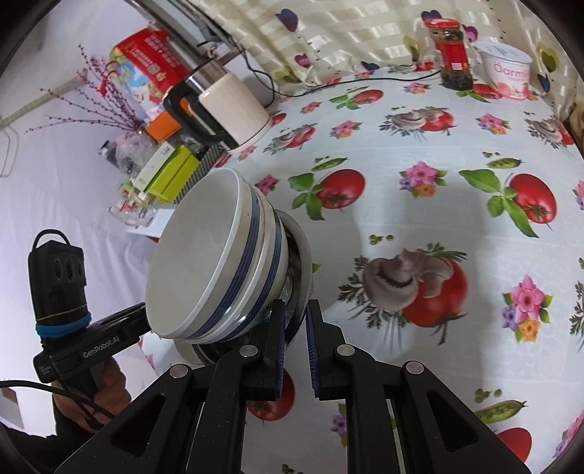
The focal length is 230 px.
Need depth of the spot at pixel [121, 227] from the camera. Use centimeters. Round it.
93 cm
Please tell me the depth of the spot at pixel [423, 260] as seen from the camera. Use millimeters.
179 mm
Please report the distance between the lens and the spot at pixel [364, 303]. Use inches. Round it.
8 in
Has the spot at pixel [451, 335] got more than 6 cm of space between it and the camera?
Yes
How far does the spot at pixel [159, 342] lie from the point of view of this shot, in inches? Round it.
13 in
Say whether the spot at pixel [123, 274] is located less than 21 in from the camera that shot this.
No
